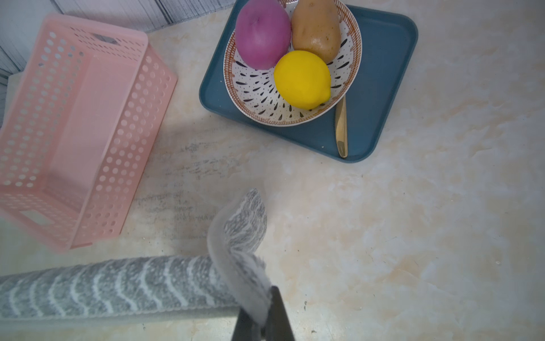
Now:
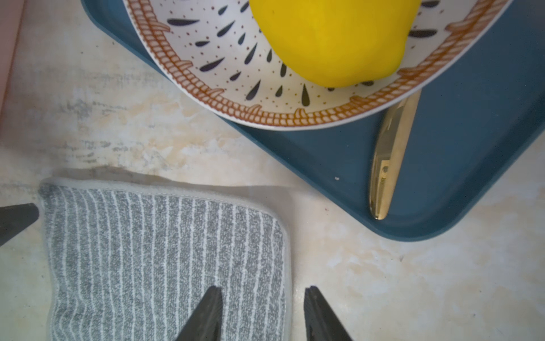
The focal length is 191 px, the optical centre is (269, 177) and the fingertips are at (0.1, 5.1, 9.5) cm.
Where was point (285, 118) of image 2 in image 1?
[295, 121]
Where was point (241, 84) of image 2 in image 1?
[274, 116]
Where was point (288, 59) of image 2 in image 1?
[293, 101]
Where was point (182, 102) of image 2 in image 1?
[245, 133]
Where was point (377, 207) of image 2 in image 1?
[342, 152]
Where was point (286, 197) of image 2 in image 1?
[301, 162]
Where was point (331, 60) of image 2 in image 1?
[307, 97]
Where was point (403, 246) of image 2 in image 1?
[361, 169]
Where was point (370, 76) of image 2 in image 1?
[322, 101]
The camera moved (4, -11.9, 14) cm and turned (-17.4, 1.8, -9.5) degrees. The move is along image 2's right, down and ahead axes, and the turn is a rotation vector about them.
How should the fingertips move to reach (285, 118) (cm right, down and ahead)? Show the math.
Same point in image 1: (295, 121)
Lens distortion: small, but non-square pixels can throw off triangulation
Depth ≈ 10.9 cm
Right of the camera ≈ 0.9 cm
Down from the camera ≈ -3.1 cm
Offset = (right, down, depth) − fingertips = (0.9, -3.1, 10.9) − (0.1, 5.1, 9.5) = (0.8, -8.2, 1.4) cm
Would the fingertips close on that exact spot? no
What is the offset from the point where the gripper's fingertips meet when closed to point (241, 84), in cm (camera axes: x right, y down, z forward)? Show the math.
Same point in image 1: (274, 116)
Lens distortion: small
Corrected for the turn = (274, 116) rotated by (17.4, -1.8, 9.5) degrees = (285, 45)
Parallax in x = 285 − 241 = 44 px
Pixels from centre = 285 − 269 = 16 px
Depth = (focal length × move right − pixels from centre × move ahead) / parallax = (191 × 4 − 16 × 14) / 44 = (764 − 224) / 44 = 540 / 44 = 12.3 cm
Right of the camera ≈ -1.8 cm
Down from the camera ≈ -5.6 cm
Offset = (right, down, depth) − fingertips = (-1.8, -5.6, 12.3) − (0.1, 5.1, 9.5) = (-1.9, -10.7, 2.8) cm
Would the fingertips close on that exact spot? no
